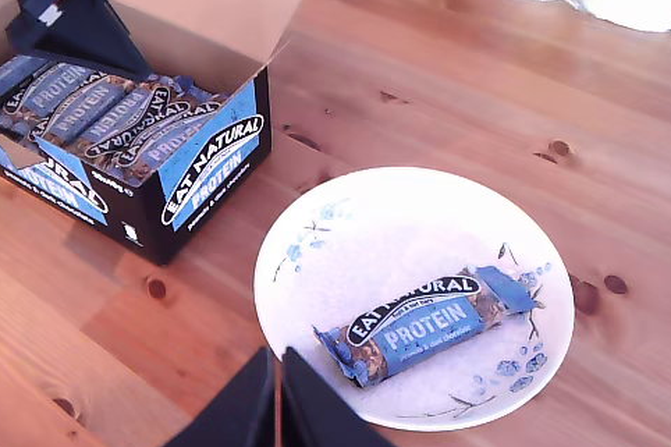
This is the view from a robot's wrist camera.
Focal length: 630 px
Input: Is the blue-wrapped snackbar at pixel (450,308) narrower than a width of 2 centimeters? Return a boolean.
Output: False
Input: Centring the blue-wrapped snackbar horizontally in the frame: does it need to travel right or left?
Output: Left
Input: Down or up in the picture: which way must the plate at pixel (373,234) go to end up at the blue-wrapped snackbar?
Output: Down
